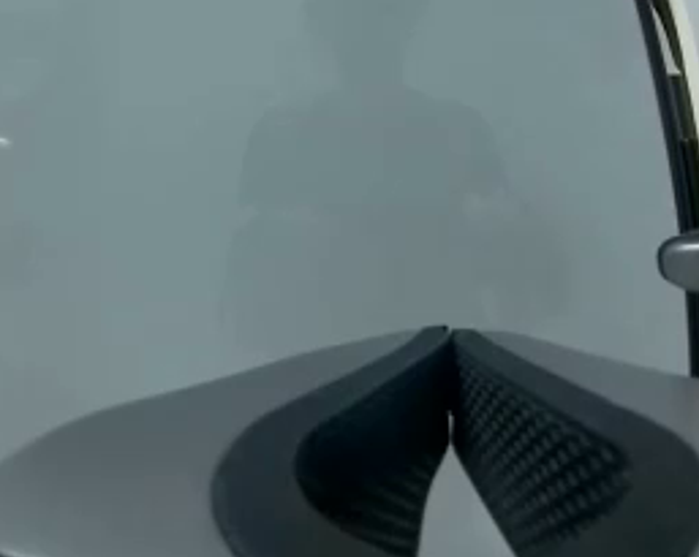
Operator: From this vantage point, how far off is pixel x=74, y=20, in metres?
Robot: about 0.19 metres
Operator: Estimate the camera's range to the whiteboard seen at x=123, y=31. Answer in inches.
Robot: about 8 inches
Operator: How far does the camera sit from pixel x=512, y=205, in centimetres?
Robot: about 26 centimetres
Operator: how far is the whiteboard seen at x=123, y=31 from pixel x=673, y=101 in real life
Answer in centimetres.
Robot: about 44 centimetres
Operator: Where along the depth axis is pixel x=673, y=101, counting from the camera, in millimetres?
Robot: about 275 millimetres
